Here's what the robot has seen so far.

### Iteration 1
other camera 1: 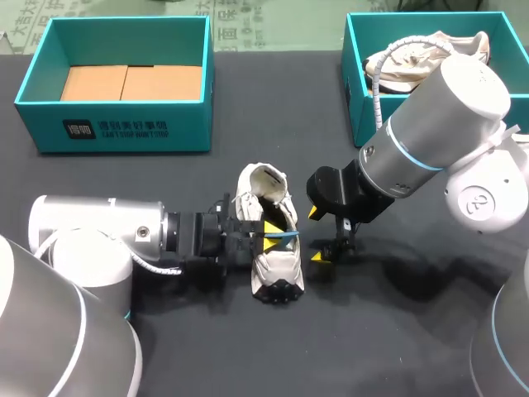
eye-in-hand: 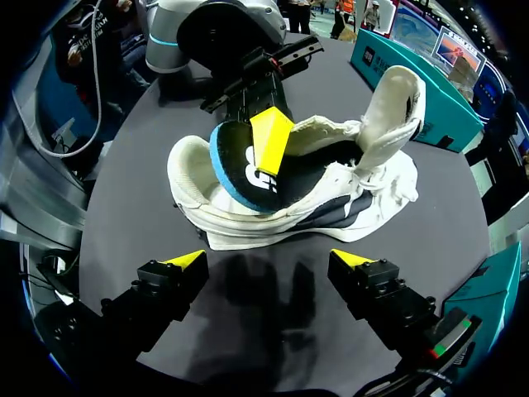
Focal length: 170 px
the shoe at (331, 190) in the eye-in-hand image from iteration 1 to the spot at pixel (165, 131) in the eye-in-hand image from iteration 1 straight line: 0.296 m

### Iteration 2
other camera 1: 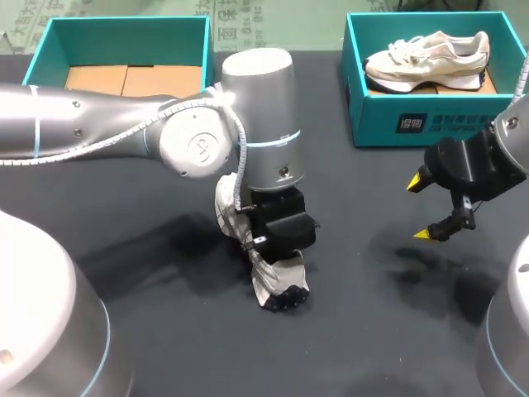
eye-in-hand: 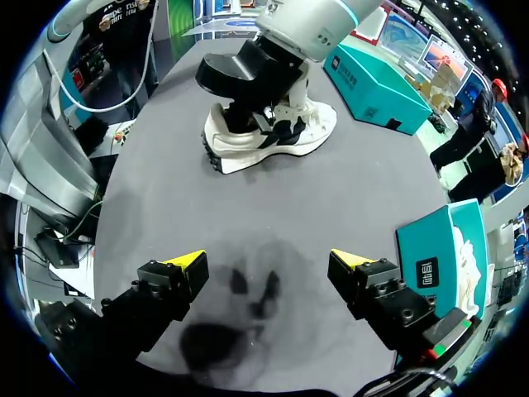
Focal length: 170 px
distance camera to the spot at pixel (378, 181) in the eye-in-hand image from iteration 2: 0.349 m
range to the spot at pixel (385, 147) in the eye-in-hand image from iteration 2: 0.408 m
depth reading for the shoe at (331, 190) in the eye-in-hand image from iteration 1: 0.105 m
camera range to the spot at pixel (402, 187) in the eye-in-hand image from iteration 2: 0.353 m
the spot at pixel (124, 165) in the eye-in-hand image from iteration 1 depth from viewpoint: 0.234 m
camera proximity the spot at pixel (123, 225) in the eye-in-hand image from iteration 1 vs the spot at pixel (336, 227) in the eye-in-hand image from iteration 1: the spot at pixel (336, 227) in the eye-in-hand image from iteration 1
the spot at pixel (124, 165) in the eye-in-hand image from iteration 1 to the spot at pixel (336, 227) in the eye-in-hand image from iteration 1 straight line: 0.341 m
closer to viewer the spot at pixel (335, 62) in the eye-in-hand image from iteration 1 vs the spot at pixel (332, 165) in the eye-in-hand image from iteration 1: the spot at pixel (332, 165) in the eye-in-hand image from iteration 1
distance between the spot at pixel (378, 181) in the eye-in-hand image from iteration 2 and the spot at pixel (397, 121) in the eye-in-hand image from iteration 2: 0.263 m
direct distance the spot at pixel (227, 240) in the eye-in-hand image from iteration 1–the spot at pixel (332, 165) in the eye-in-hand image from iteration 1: 0.127 m
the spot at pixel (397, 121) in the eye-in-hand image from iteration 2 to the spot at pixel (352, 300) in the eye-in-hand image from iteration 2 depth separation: 0.349 m
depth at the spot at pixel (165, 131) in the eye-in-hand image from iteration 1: 0.266 m
